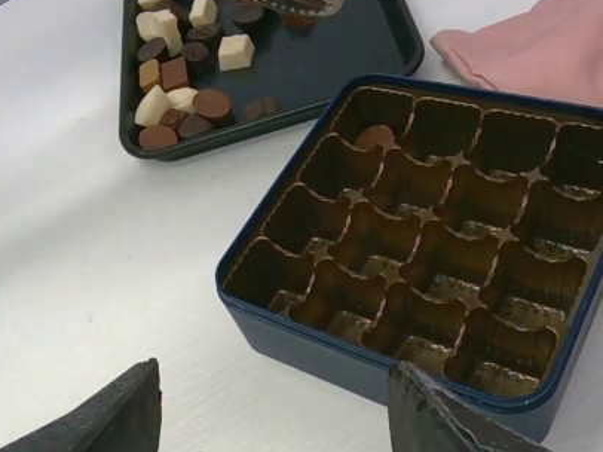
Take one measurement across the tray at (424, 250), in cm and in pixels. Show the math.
Actual span ≈ 18.8 cm
Edges: (283, 170), (599, 296)
Span in the image = √((599 − 283)² + (296 − 170)²) = 340 px
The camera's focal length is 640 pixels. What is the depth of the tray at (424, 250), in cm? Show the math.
Distance = focal length × actual span ÷ span in the image = 640 × 18.8 ÷ 340 = 35.4 cm
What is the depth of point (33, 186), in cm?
53.3
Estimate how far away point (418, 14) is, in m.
0.519
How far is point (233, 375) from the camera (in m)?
0.382
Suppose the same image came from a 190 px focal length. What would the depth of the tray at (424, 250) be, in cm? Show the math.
Distance = focal length × actual span ÷ span in the image = 190 × 18.8 ÷ 340 = 10.5 cm
